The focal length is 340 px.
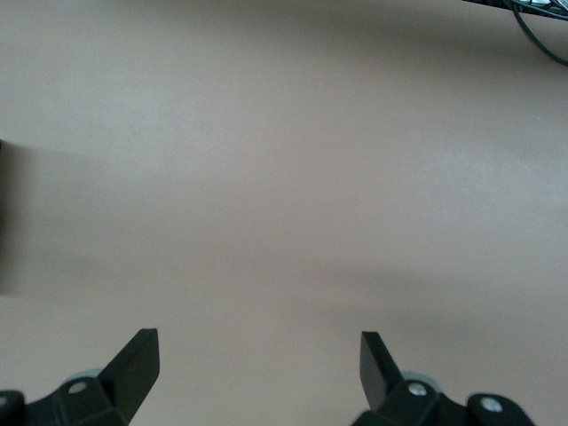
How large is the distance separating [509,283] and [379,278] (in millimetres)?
222

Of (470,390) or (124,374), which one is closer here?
(124,374)

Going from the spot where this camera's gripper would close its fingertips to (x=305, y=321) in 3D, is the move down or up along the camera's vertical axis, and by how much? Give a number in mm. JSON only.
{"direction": "down", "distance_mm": 120}

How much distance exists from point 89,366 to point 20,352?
4.59 inches

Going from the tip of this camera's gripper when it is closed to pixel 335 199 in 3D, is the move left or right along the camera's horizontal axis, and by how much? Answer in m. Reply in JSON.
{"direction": "right", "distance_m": 0.091}

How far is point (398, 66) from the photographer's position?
54.2 centimetres

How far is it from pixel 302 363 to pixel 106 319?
0.338 meters

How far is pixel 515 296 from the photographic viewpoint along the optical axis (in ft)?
1.884

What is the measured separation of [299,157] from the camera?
0.553m

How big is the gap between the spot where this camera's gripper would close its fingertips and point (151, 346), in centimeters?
5.0

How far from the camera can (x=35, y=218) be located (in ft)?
1.833

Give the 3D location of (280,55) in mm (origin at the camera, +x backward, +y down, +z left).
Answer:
(-539, -251, 10)

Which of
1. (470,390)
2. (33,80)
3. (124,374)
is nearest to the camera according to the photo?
(124,374)

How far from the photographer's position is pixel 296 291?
0.571 metres

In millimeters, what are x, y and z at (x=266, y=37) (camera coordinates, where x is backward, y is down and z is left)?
(-537, -278, 31)

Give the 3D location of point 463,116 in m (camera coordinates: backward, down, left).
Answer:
(-0.549, -0.157, -0.286)

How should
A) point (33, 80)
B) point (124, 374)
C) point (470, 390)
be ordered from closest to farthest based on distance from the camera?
point (124, 374)
point (33, 80)
point (470, 390)

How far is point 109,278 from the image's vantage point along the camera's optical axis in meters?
0.568

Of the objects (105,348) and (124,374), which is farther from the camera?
(105,348)

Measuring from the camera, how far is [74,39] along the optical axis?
0.536 meters

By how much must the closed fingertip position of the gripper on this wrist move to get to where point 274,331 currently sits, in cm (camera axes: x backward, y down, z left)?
(-41.3, 13.7, 0.9)

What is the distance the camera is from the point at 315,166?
1.819 ft

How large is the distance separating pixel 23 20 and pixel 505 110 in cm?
77.5

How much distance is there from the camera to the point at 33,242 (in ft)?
1.844

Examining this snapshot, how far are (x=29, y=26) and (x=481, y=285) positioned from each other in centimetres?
83.9

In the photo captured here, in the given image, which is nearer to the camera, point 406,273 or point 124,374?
point 124,374

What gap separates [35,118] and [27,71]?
0.073 metres
